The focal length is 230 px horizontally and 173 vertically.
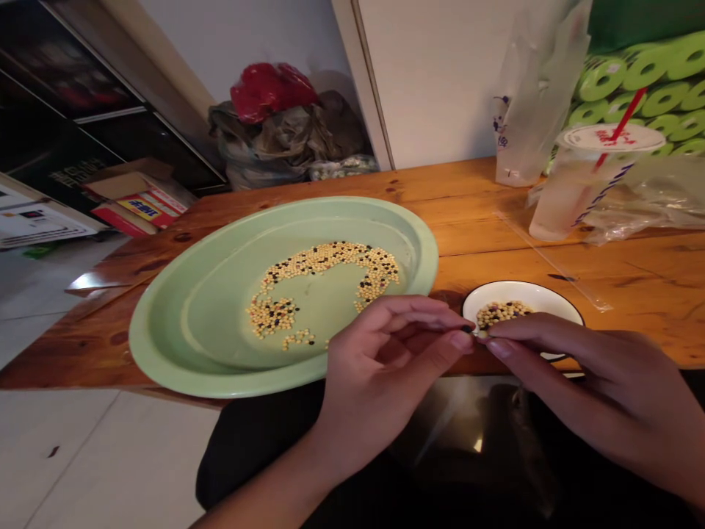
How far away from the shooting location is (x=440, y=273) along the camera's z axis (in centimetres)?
33.3

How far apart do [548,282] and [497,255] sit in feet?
0.280

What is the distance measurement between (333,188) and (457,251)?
1.436 ft

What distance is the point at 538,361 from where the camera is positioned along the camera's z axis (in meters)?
0.098

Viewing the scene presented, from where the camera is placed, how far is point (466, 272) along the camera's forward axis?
0.316 metres

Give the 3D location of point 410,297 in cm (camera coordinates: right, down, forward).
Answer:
(3.5, 2.6, 13.6)

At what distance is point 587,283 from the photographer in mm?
248

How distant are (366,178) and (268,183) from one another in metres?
1.072

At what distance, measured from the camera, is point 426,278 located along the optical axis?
0.697 feet

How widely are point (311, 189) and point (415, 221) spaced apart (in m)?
0.470

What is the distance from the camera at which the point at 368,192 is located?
0.583 metres

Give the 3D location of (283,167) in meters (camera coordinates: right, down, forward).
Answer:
(-0.323, -0.633, 1.239)

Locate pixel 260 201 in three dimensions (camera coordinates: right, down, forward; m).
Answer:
(-0.240, -0.226, 0.696)

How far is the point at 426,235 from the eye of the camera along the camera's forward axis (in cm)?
25.6

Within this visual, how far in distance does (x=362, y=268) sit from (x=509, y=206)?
1.054 ft

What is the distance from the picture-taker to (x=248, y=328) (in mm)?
362

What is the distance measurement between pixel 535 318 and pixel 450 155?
2.182 ft

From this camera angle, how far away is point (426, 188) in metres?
0.522
